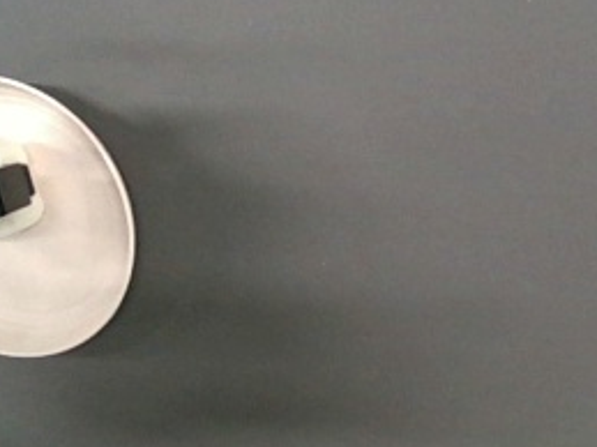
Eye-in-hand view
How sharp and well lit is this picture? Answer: Slightly blurry, with dim, soft shadows
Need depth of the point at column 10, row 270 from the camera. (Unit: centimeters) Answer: 68.1cm
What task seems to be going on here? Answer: No clear task can be made out from this view alone.
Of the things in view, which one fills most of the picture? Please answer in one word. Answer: Surface
